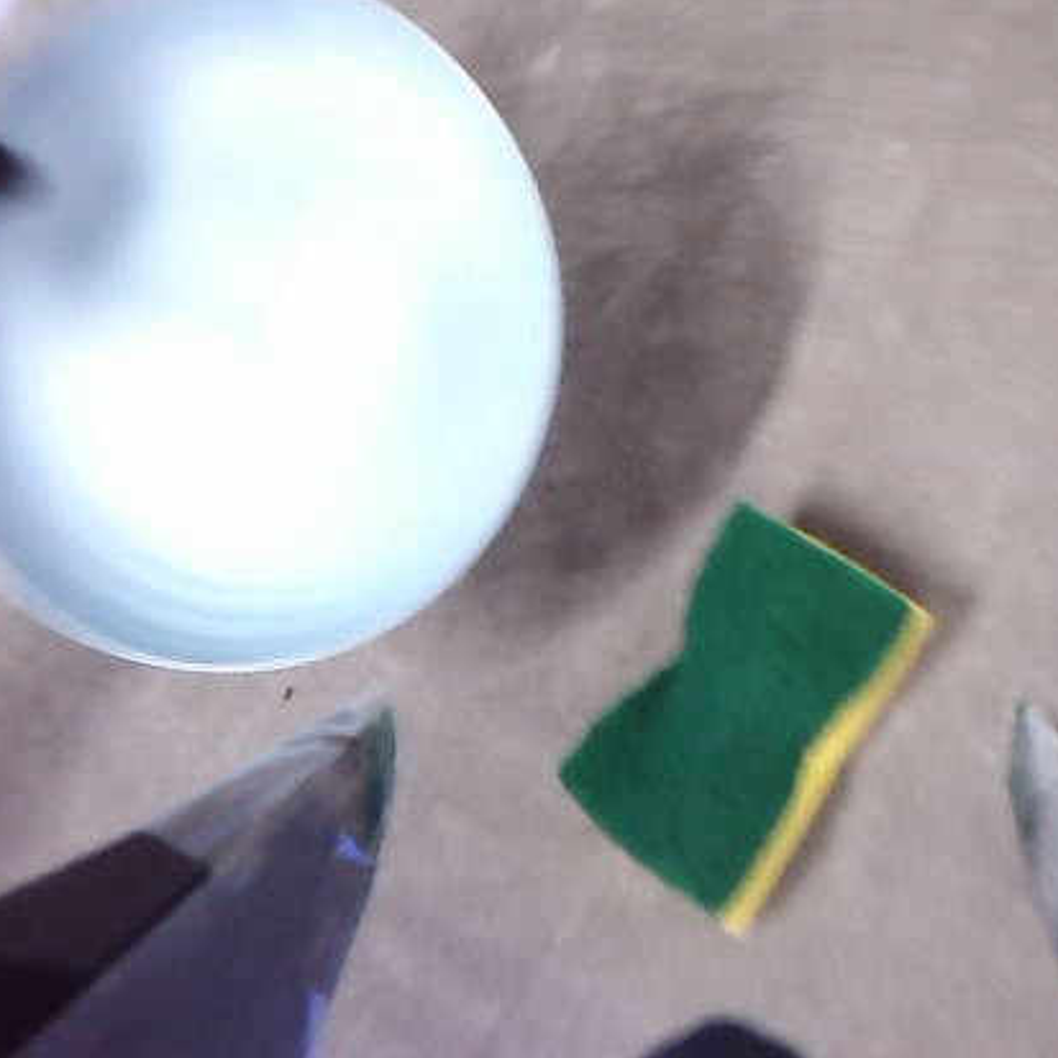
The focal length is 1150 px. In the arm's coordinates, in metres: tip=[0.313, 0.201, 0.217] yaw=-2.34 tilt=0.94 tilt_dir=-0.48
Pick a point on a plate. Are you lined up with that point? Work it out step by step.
Plate: at (252, 316)
Spot straight below the gripper: (972, 964)
Gap right in the image ≈ -0.161 m
Gap up in the image ≈ 0.156 m
Image right, in the arm's axes = (cos(yaw), sin(yaw)) = (cos(-2.34), sin(-2.34)) = (-0.696, -0.718)
Image up, in the arm's axes = (-sin(yaw), cos(yaw)) = (0.718, -0.696)
Move = gap right · image right + gap up · image up = -0.161 · (-0.696, -0.718) + 0.156 · (0.718, -0.696) = (0.224, 0.007) m
Goal = tip + move = (0.313, 0.201) + (0.224, 0.007) = (0.537, 0.208) m
Length of the move = √(0.224² + 0.007²) = 0.224 m
Lined up (within 0.02 m)? 0.224 ≥ 0.02, so no
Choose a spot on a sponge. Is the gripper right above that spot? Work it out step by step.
Sponge: at (746, 708)
Spot straight below the gripper: (972, 964)
Gap right in the image ≈ -0.049 m
Gap up in the image ≈ 0.062 m
Image right, in the arm's axes = (cos(yaw), sin(yaw)) = (cos(-2.34), sin(-2.34)) = (-0.696, -0.718)
Image up, in the arm's axes = (-sin(yaw), cos(yaw)) = (0.718, -0.696)
Move = gap right · image right + gap up · image up = -0.049 · (-0.696, -0.718) + 0.062 · (0.718, -0.696) = (0.079, -0.008) m
Goal = tip + move = (0.313, 0.201) + (0.079, -0.008) = (0.392, 0.193) m
Length of the move = √(0.079² + (-0.008)²) = 0.079 m
Lined up (within 0.02 m)? 0.079 ≥ 0.02, so no
